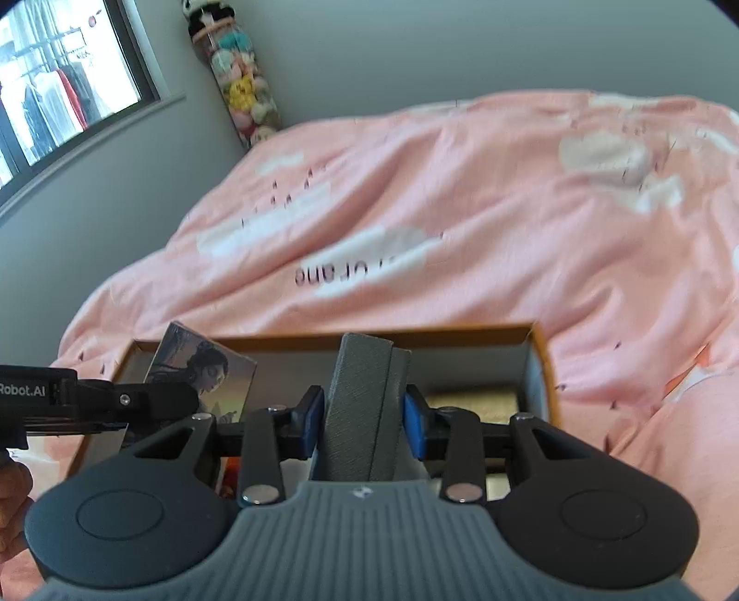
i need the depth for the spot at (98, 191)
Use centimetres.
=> The camera is 106.1 centimetres from the spot at (98, 191).
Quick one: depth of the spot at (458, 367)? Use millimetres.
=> Somewhere near 189 millimetres.
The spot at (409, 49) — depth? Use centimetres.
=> Depth: 135.8 centimetres.
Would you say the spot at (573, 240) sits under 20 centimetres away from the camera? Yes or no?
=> No.
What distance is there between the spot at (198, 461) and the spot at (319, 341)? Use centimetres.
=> The distance is about 13.1 centimetres.
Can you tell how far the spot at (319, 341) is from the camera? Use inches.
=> Close to 7.6 inches.
